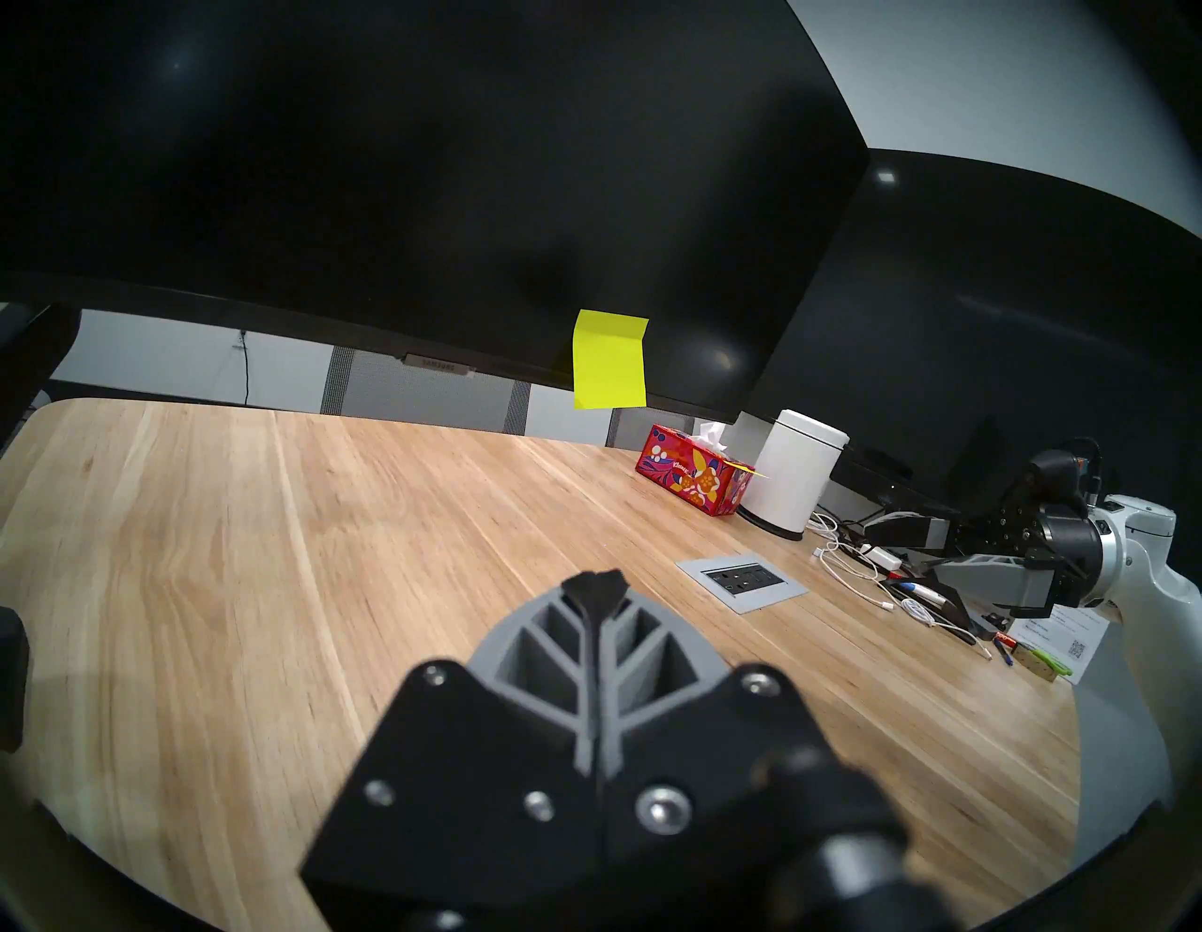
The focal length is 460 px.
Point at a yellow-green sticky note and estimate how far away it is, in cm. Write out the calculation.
Pixel: (607, 341)
Opposite edges: (608, 407), (611, 313)
Size in the image = sqrt((611 - 608)**2 + (407 - 313)**2) = 94 px
Actual size ~ 7.5 cm
Depth = focal length * actual size / size in the image = 460 * 7.5 / 94 = 36.7 cm
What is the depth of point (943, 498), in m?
1.104
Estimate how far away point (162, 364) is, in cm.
176.1
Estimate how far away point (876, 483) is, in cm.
121.8
